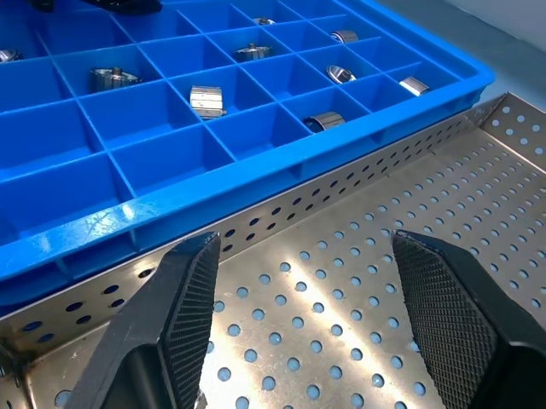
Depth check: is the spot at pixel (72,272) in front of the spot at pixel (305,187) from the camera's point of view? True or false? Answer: true
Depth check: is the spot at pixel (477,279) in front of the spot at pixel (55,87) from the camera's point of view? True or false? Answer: true
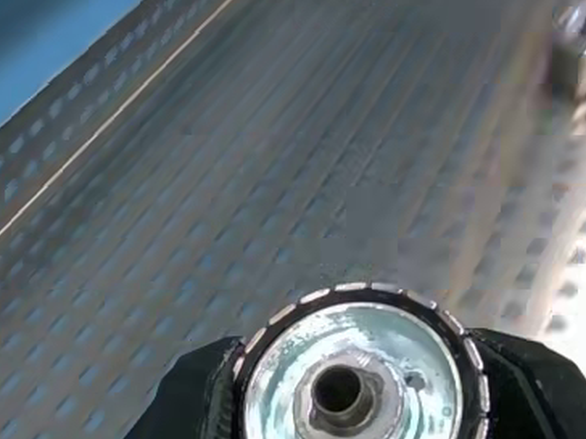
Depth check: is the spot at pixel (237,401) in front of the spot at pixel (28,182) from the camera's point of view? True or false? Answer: true
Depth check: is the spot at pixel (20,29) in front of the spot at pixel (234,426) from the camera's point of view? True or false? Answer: false
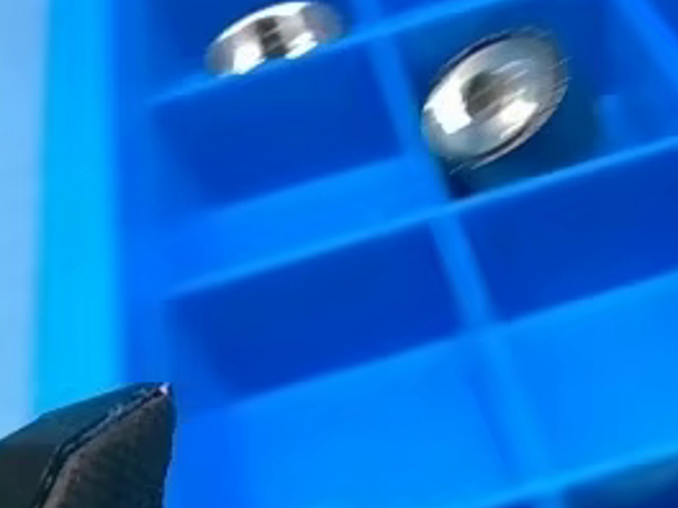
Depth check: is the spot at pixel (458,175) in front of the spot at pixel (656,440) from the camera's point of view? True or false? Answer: false
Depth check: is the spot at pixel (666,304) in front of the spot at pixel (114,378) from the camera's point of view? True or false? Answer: false
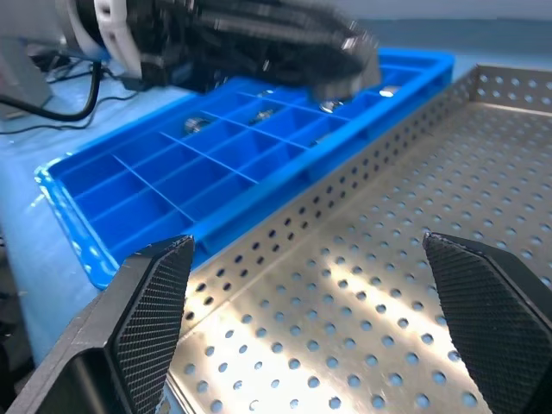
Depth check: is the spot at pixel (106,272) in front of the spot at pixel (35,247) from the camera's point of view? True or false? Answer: true
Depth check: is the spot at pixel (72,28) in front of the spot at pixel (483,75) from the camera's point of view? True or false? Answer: true
